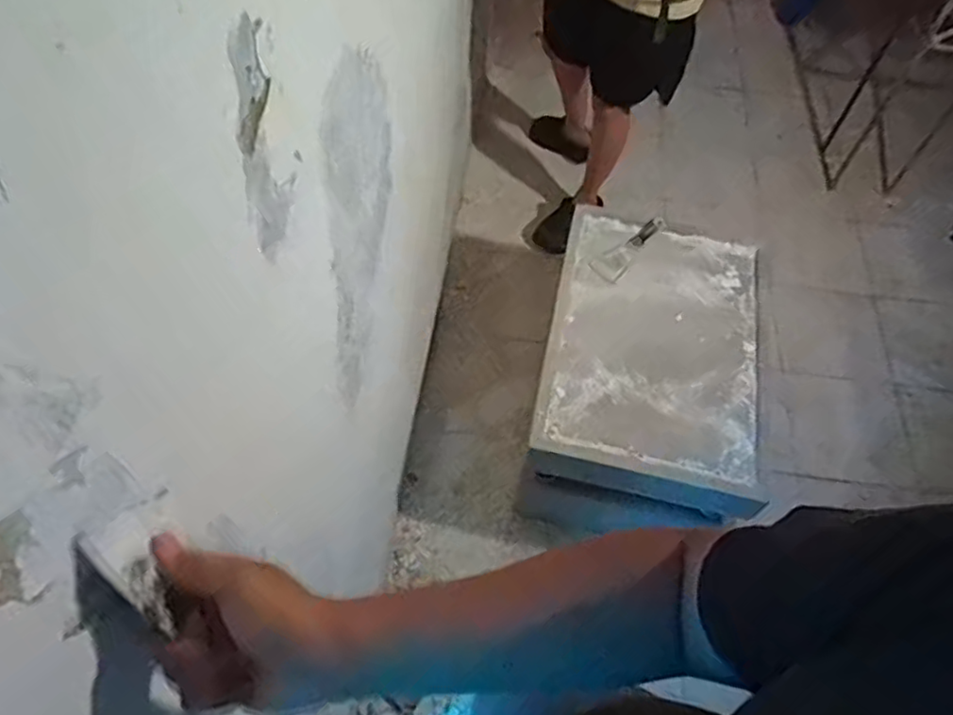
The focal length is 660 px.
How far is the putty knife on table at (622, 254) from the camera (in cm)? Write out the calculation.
Edge pixels: (660, 217), (603, 278)
Physical size ≈ 19.0 cm
Size in the image = √((660 − 603)² + (278 − 217)²) = 83 px
Distance = focal length × physical size / size in the image = 660 × 19.0 / 83 = 151.1 cm
